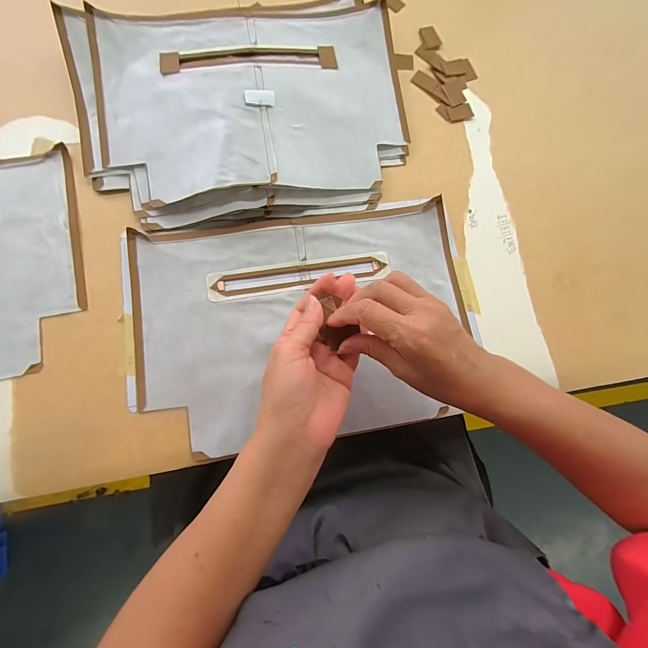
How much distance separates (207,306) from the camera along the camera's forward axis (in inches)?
13.63

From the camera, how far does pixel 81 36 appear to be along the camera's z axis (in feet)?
1.175

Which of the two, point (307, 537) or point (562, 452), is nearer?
point (562, 452)

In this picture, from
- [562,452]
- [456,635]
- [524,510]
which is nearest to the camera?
[456,635]

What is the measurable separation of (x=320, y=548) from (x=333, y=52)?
21.21 inches

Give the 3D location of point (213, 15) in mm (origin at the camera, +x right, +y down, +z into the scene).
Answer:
(-131, -366, 387)

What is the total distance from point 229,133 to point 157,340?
0.233 meters

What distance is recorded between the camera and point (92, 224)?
352mm

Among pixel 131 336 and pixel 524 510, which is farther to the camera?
pixel 524 510

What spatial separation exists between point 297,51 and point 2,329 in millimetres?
443

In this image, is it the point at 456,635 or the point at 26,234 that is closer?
the point at 456,635

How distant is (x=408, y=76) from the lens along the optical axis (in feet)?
1.365

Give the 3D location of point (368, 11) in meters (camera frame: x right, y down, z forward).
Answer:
(0.054, -0.381, 0.397)

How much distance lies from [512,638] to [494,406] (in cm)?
13.4

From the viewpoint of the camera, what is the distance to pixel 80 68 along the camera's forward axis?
1.182ft

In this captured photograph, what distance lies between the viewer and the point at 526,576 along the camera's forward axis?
0.713ft

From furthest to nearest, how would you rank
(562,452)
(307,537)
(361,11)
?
(361,11) → (307,537) → (562,452)

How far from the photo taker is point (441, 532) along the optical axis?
0.980 ft

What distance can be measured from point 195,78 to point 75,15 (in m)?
0.141

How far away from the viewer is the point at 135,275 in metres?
0.345

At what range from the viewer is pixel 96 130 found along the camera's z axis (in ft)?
1.177

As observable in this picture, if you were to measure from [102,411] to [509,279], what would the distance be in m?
0.464

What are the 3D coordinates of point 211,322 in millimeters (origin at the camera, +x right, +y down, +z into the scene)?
(-118, -2, 344)
